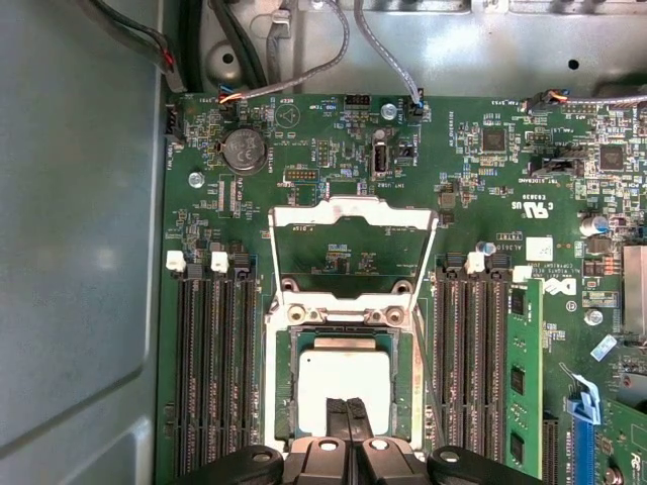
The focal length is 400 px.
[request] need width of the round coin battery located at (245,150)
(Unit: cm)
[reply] Approx. 2.1 cm
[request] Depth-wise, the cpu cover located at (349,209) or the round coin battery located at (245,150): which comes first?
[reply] The cpu cover
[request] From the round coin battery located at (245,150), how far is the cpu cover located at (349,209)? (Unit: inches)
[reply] Approx. 3.0 in
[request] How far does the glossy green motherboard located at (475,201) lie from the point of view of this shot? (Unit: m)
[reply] Approx. 0.195 m
